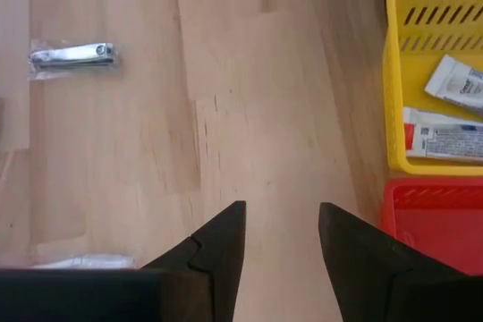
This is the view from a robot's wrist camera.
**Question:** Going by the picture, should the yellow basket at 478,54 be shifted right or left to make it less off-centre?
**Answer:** left

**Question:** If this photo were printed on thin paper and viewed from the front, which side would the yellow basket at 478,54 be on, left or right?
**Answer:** right

